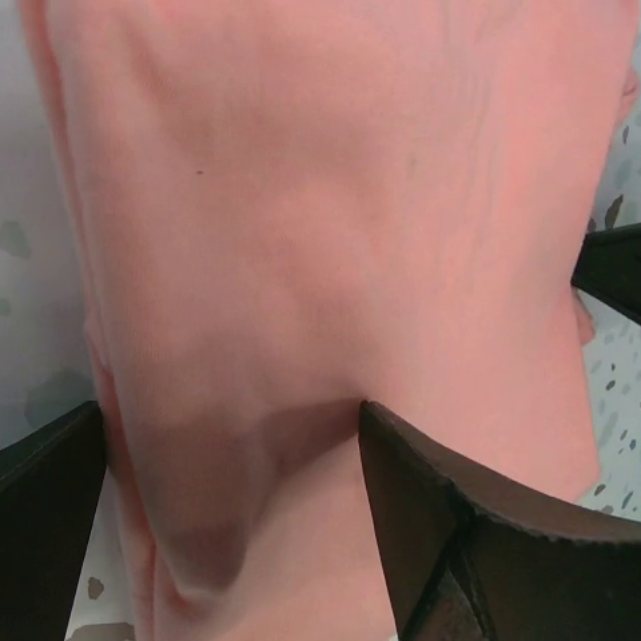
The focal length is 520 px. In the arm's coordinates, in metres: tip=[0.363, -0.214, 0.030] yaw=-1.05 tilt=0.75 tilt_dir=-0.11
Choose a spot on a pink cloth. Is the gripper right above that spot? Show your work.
Pink cloth: pixel (330, 196)
Spot straight below the gripper: (232, 410)
Offset right in the picture ≈ 0.034 m
Offset up in the picture ≈ 0.059 m
Picture right, in the arm's axes = (cos(yaw), sin(yaw)) = (cos(-1.05), sin(-1.05)) = (0.498, -0.867)
Picture up, in the arm's axes = (-sin(yaw), cos(yaw)) = (0.867, 0.498)
Move = offset right × picture right + offset up × picture up = 0.034 × (0.498, -0.867) + 0.059 × (0.867, 0.498) = (0.068, 0.000) m
New position = tip + move = (0.363, -0.214) + (0.068, 0.000) = (0.431, -0.214) m
Distance to move = √(0.068² + 0.000²) = 0.068 m
Lined up (within 0.02 m)? 0.068 ≥ 0.02, so no
